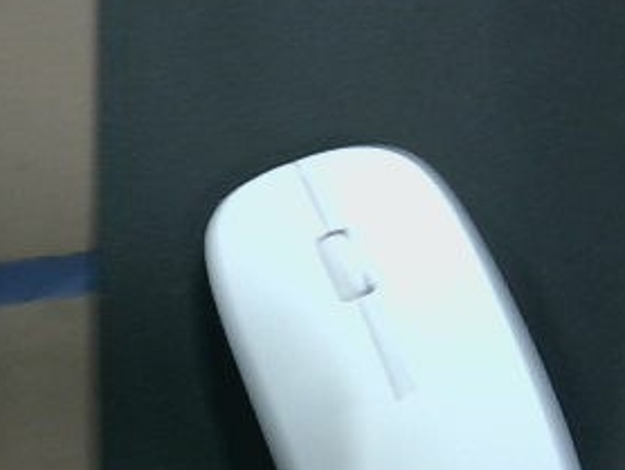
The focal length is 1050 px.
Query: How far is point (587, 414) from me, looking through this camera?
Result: 242 millimetres
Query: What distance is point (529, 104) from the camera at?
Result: 256 millimetres
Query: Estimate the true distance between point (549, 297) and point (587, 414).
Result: 28 millimetres
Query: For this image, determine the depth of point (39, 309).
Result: 235 millimetres
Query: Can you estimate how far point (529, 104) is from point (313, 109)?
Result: 52 millimetres
